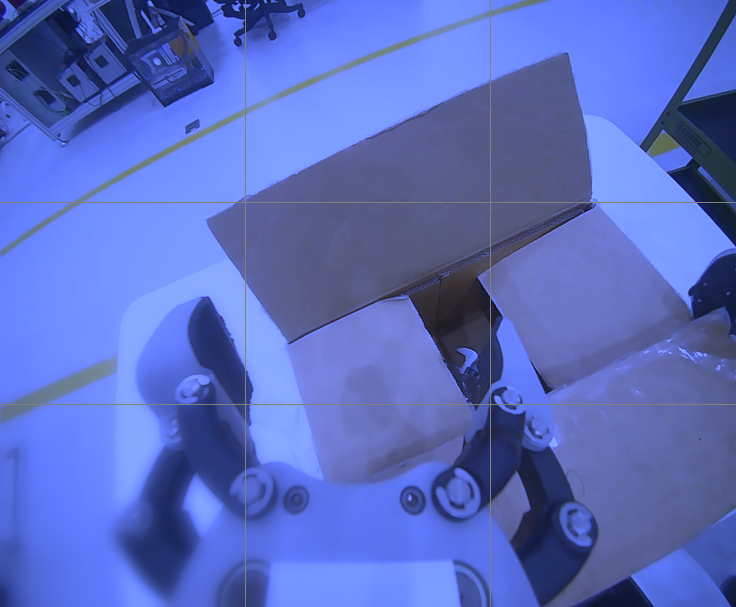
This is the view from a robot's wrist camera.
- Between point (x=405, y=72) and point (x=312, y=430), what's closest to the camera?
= point (x=312, y=430)
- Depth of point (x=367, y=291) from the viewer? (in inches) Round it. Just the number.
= 10
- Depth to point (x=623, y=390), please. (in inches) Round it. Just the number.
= 7
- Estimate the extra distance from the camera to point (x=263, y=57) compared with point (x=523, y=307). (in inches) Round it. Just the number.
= 70
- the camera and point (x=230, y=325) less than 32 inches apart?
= yes
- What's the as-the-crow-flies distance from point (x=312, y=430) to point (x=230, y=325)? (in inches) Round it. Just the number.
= 13
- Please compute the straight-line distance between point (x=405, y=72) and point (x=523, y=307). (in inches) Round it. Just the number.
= 78
